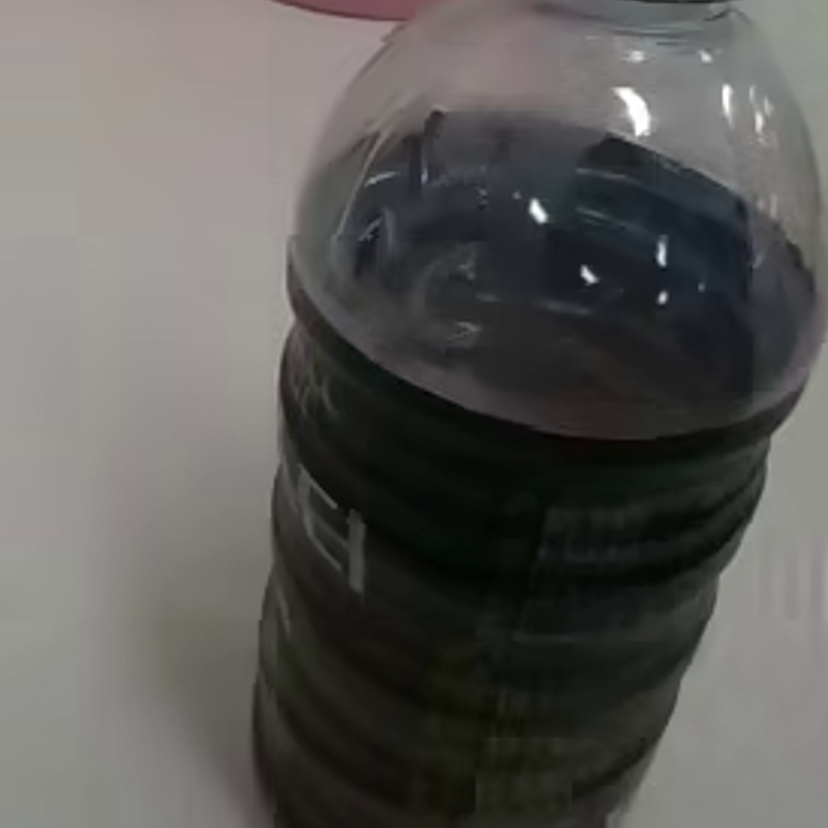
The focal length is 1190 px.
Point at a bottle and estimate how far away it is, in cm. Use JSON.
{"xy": [552, 305], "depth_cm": 12.5}
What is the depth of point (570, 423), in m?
0.127
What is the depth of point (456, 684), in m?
0.154
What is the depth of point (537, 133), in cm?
12.5
